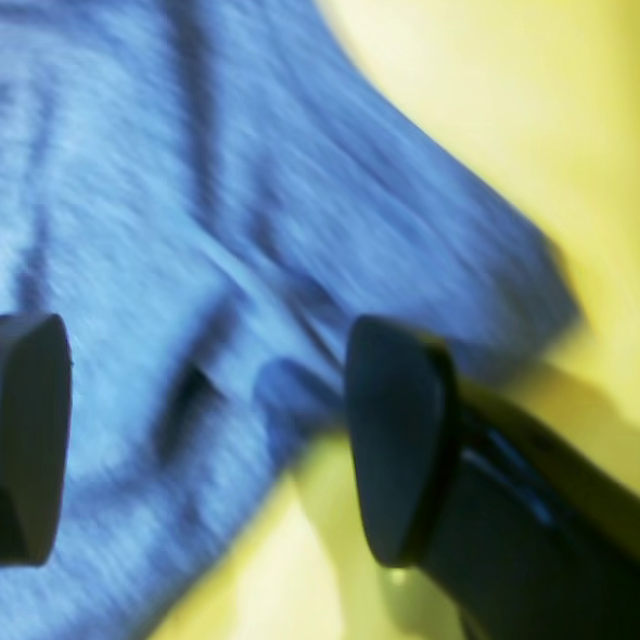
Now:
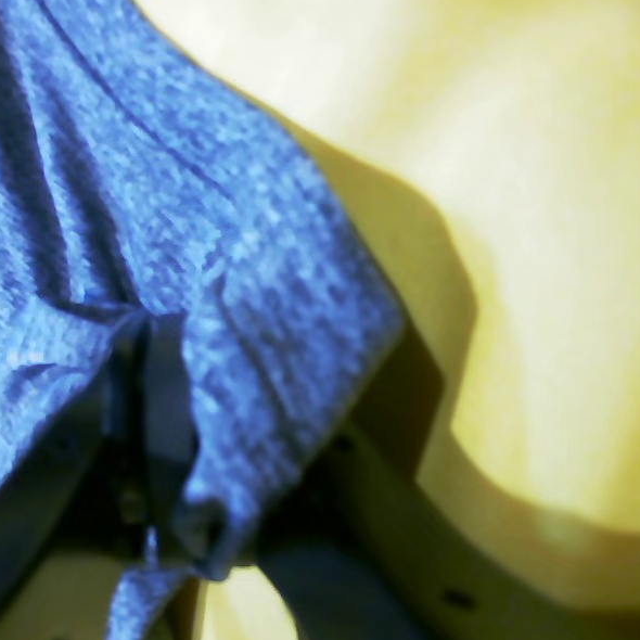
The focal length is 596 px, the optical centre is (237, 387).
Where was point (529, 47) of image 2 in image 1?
[597, 237]
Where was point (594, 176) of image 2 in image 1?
[610, 315]
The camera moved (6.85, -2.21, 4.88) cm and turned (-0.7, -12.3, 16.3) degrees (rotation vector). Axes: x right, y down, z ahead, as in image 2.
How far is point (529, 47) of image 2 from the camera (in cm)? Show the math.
In image 1: (597, 237)
Lens distortion: small
Without the rotation = (597, 237) rotated by (0.7, 12.3, -16.3) degrees = (729, 72)
Disparity in x = 729 − 529 = 200 px
Pixels from centre = 729 − 237 = 492 px
Depth = (focal length × move right − pixels from centre × move ahead) ÷ disparity = (596 × 6.85 − 492 × 4.88) ÷ 200 = (4082.6 − 2400.96) ÷ 200 = 1681.64 ÷ 200 = 8.4 cm
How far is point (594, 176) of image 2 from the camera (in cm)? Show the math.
In image 1: (610, 315)
Lens distortion: small
Without the rotation = (610, 315) rotated by (0.7, 12.3, -16.3) degrees = (773, 154)
Disparity in x = 773 − 594 = 179 px
Pixels from centre = 773 − 237 = 536 px
Depth = (focal length × move right − pixels from centre × move ahead) ÷ disparity = (596 × 6.85 − 536 × 4.88) ÷ 179 = (4082.6 − 2615.68) ÷ 179 = 1466.92 ÷ 179 = 8.2 cm
